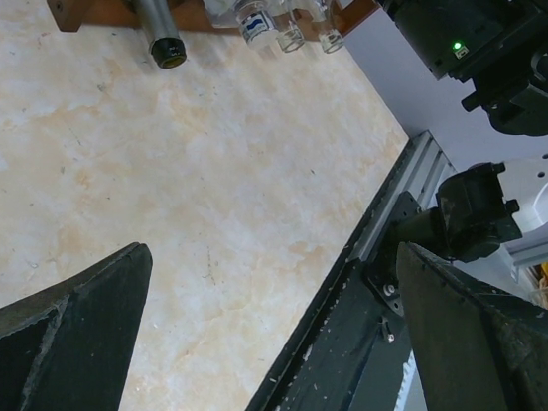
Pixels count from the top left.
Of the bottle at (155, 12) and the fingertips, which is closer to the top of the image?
the bottle at (155, 12)
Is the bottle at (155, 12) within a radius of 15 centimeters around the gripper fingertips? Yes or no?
no
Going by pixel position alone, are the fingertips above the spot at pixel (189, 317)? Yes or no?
yes
